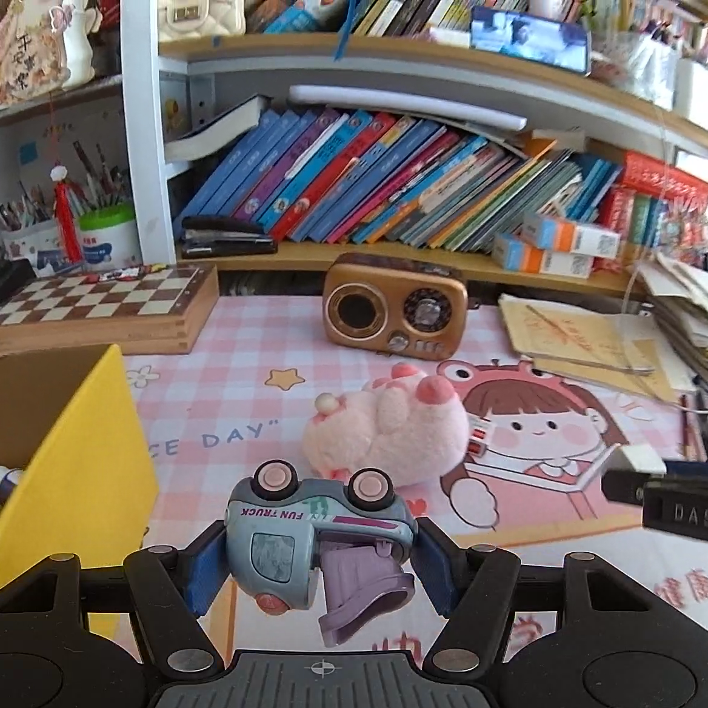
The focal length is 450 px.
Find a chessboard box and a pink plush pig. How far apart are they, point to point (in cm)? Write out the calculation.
Chessboard box: at (160, 313), depth ≈ 41.7 cm
Pink plush pig: at (406, 425), depth ≈ 26.9 cm
Gap across the image ≈ 23.7 cm
Depth gap = 41.7 − 26.9 = 14.8 cm
Distance = √(gap across the image² + depth gap²) = √(23.7² + 14.8²) = 27.9 cm
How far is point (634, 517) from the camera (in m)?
0.285
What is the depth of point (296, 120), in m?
0.499
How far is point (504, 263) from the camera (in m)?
0.565
